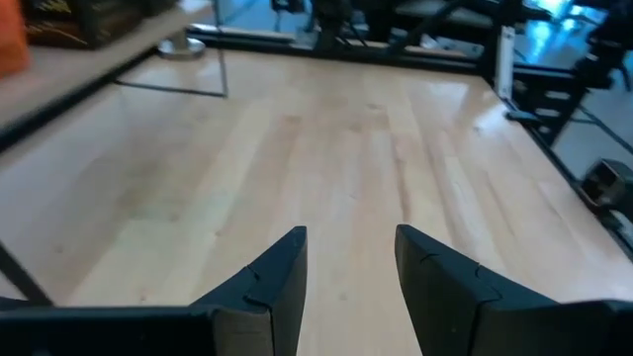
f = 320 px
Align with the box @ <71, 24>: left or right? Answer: left
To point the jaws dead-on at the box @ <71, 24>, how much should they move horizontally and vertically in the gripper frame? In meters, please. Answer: 0.211 m to the left and 0.087 m up
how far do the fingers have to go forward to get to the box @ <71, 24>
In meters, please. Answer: 0.186 m
